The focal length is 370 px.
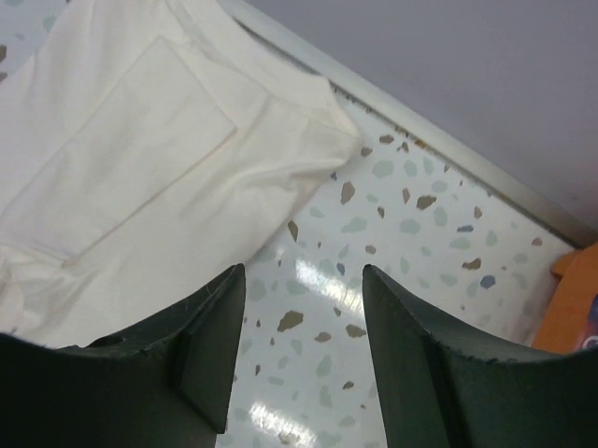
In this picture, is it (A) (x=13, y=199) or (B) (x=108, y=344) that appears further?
(A) (x=13, y=199)

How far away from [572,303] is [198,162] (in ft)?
1.088

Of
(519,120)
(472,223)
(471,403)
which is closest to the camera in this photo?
(471,403)

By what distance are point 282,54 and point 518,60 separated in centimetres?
19.2

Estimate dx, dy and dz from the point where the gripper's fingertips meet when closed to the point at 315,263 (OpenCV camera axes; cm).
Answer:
(0.9, 1.2, 17.5)

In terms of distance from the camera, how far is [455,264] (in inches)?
13.38

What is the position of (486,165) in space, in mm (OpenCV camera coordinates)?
(173, -62, 351)

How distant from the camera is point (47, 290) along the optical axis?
0.297 metres

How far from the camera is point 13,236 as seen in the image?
0.296m

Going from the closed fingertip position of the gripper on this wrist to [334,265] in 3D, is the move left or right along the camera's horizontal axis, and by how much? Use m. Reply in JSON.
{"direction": "right", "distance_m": 0.027}

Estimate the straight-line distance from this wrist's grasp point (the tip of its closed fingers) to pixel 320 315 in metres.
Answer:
0.183

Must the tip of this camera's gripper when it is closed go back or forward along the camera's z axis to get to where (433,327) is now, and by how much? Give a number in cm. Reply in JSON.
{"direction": "back", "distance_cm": 6.2}

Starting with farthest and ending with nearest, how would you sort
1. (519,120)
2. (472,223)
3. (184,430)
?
1. (472,223)
2. (519,120)
3. (184,430)

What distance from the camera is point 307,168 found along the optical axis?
32.5 cm

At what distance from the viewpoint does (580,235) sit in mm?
360

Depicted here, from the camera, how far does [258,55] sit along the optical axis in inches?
12.83

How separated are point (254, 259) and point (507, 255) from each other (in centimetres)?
23.7

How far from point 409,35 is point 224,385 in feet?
0.852

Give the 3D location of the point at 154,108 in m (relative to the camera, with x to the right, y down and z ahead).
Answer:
(-0.131, -0.104, 0.314)

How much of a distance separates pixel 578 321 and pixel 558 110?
0.160 m

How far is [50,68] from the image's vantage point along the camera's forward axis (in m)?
0.306

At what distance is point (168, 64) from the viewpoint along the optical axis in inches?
12.48

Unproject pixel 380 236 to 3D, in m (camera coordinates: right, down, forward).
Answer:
(0.067, 0.006, 0.333)

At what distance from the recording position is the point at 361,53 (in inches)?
12.12

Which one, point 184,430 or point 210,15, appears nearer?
point 184,430

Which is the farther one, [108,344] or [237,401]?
[237,401]

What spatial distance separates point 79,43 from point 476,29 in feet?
1.024
